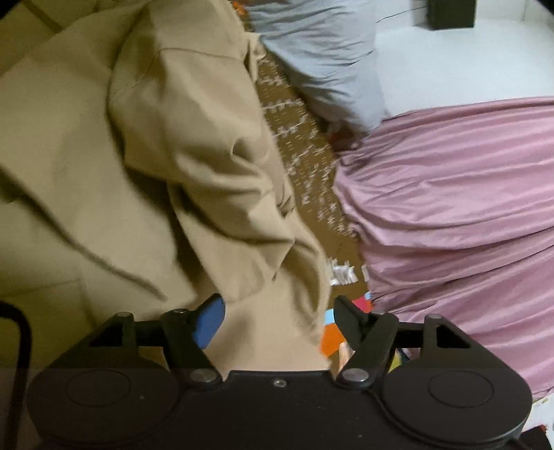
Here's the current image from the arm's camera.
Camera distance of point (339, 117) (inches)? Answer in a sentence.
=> Measured from the camera, point (339, 117) is 36.4 in away.
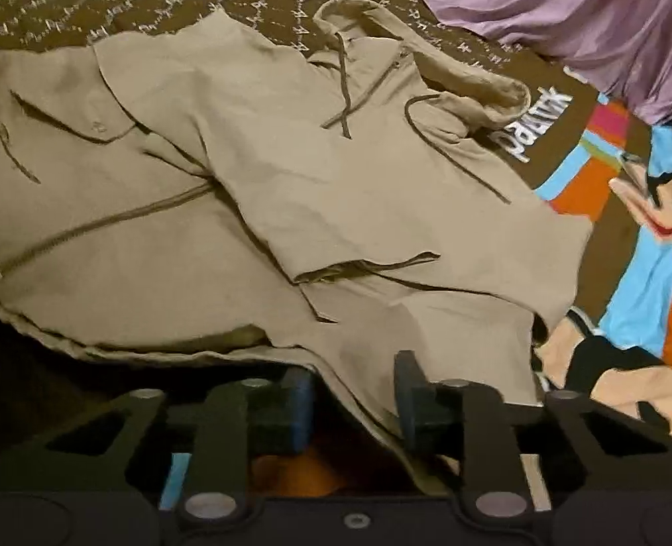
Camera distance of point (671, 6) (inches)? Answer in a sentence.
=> Measured from the camera, point (671, 6) is 37.6 in away.
